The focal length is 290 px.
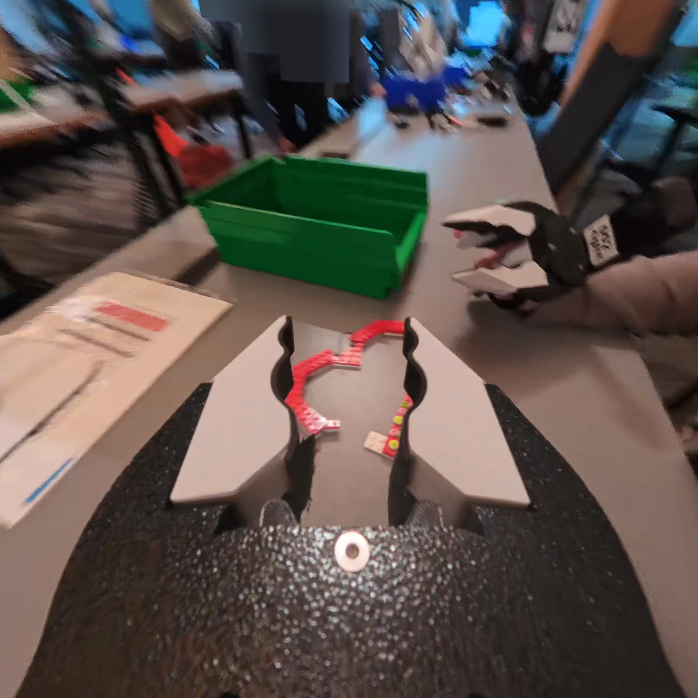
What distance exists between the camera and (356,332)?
0.348m

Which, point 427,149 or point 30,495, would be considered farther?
point 427,149

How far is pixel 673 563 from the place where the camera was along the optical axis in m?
0.205

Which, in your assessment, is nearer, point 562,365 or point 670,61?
point 562,365

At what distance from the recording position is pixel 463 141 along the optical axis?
100.8cm

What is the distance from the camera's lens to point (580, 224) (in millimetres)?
1971

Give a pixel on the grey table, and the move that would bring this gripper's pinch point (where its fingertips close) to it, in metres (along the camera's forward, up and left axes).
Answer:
(567,407), offset (0.138, -0.073, -0.216)

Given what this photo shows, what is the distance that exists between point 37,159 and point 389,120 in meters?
1.501

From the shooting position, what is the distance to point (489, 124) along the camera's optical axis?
3.926 feet

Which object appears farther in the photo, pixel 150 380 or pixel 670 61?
pixel 670 61

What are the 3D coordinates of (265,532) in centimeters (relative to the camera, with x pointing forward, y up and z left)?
(5.2, -3.3, 1.5)

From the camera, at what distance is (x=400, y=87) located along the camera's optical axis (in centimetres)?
134.7

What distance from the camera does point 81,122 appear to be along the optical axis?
1.254 metres

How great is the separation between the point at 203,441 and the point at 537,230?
350 mm

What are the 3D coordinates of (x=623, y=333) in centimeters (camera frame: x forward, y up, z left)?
(36.0, 1.9, -33.7)

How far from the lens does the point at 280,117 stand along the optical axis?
4.820 ft

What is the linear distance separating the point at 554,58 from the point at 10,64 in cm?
340.1

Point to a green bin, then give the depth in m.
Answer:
(321, 226), 0.342 m

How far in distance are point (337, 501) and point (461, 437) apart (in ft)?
0.629
